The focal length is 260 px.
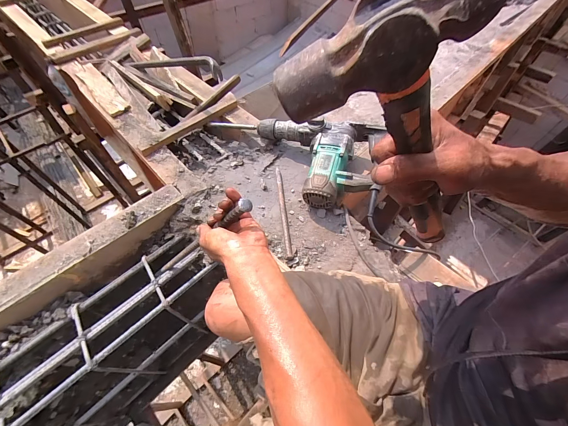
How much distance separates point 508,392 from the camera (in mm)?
235

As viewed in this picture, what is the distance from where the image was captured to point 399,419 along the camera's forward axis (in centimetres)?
32.0

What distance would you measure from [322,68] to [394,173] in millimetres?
115

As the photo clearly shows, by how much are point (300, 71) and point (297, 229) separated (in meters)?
0.491

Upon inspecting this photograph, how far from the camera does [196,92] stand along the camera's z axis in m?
0.897

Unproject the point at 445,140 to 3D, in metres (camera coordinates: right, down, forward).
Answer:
(0.138, -0.062, 0.224)

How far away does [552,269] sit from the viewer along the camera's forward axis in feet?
0.708

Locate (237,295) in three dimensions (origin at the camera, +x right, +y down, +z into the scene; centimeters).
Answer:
(-5.4, 9.5, 30.2)

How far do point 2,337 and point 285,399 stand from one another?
1.978 feet

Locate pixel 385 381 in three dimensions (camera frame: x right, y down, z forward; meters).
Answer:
(0.129, 0.214, 0.333)

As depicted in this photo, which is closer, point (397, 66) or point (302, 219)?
point (397, 66)

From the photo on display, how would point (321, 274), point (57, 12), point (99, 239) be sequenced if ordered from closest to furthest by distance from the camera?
point (321, 274), point (99, 239), point (57, 12)

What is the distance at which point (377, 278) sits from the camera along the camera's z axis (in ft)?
1.535

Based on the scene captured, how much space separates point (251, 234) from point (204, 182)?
39.7 centimetres

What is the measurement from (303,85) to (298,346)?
0.759ft

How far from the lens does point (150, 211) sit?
616 mm

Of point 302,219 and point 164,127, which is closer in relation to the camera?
point 302,219

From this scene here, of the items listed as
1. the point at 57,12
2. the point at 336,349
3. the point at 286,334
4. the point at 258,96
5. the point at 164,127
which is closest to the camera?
the point at 286,334

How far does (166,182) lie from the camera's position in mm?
677

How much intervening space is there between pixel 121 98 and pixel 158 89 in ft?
0.389

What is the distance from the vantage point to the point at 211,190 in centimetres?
67.0

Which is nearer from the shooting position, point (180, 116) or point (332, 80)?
point (332, 80)

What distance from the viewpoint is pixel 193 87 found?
90.7 centimetres
